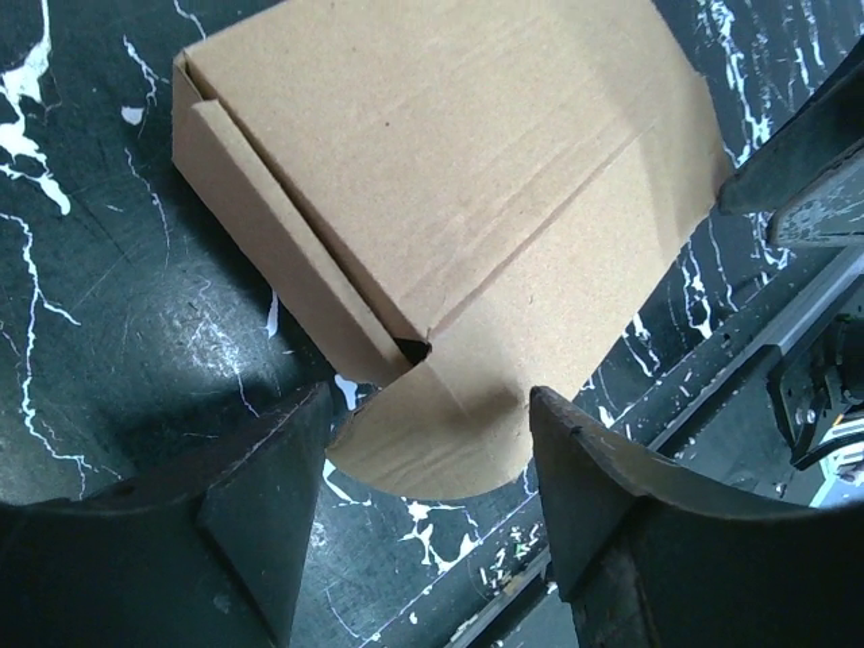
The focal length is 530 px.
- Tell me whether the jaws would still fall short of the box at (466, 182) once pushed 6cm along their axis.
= no
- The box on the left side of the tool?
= no
